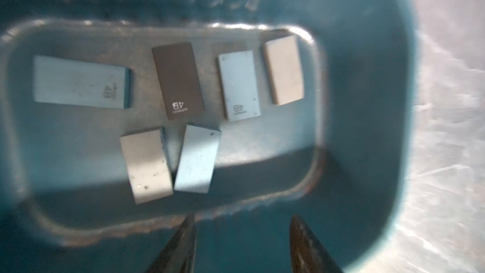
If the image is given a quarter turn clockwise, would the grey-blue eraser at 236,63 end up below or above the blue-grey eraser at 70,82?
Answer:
Below.
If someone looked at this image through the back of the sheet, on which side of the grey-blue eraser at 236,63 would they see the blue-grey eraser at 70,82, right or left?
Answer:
Right.
